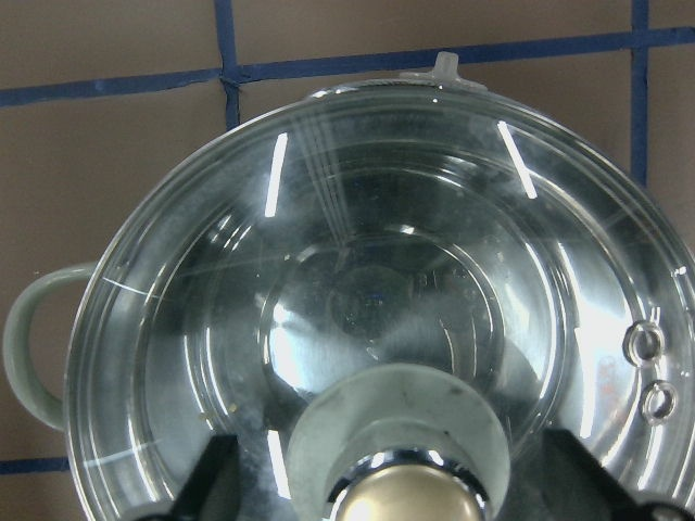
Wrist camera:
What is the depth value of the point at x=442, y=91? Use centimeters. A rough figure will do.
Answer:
I'd estimate 17 cm.
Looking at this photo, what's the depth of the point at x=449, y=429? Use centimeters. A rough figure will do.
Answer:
15 cm or so.
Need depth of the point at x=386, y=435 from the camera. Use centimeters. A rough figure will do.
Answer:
14 cm or so.
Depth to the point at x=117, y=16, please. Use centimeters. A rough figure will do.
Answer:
Depth: 29 cm.
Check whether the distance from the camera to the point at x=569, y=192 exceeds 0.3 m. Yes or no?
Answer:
no
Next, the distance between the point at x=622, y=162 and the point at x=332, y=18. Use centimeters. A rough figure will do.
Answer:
~19 cm
